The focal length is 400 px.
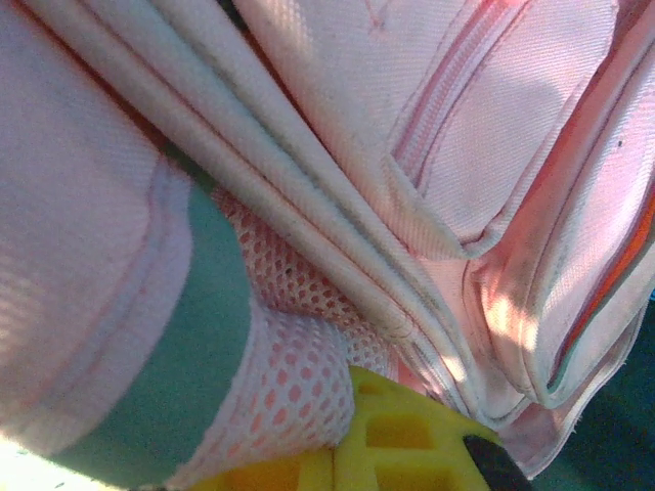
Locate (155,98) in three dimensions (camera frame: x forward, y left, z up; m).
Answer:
(0.065, 0.028, 0.024)

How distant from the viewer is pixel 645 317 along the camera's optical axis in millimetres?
495

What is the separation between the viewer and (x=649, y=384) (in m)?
0.479

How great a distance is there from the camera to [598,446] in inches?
19.31

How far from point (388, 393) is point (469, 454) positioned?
0.021 metres

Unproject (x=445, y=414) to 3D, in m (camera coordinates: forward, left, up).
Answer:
(0.069, -0.020, -0.029)

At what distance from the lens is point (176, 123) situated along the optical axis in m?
0.067

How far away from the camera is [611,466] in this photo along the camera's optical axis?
1.568ft

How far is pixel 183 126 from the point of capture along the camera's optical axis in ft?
0.221

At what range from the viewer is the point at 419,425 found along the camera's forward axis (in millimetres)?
68

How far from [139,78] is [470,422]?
0.256 feet

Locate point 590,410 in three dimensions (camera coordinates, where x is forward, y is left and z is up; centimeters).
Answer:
(50.5, -33.7, -21.3)

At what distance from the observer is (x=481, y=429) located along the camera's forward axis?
0.065 metres

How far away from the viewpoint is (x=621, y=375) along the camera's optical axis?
496mm

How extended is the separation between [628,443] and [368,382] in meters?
0.572
